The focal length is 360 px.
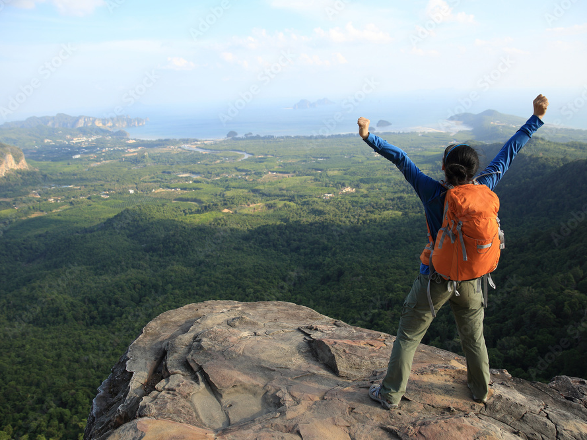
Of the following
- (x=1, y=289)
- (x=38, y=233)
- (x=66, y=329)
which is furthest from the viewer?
(x=38, y=233)

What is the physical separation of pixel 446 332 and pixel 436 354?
449 inches

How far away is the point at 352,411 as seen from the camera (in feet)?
13.6

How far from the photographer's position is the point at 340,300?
22376 millimetres

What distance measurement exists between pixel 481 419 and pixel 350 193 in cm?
6649

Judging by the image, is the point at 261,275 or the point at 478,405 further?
the point at 261,275

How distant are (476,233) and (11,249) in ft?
194

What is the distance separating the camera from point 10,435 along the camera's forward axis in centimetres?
1525

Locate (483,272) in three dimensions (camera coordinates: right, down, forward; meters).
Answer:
(1.85, 0.52, 3.48)

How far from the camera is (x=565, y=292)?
49.3 ft

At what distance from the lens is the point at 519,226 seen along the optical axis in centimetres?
3050

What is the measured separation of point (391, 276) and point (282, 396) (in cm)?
2056

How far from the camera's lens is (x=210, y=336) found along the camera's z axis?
6.63 meters

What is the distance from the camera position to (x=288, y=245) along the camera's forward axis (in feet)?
136

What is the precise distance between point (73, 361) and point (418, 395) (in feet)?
73.2

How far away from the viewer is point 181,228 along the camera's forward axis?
4704 centimetres

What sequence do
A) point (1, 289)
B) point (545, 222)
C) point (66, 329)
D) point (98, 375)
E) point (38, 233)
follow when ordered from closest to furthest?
point (98, 375) → point (66, 329) → point (545, 222) → point (1, 289) → point (38, 233)

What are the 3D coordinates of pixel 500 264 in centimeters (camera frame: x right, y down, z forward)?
(1310, 280, 2258)

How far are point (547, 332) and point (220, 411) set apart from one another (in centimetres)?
1380

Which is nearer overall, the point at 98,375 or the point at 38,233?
the point at 98,375

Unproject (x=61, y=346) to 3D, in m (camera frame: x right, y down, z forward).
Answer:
(-14.31, 7.81, 22.14)

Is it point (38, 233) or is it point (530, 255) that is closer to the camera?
point (530, 255)

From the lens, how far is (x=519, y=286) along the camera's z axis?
18.2 meters
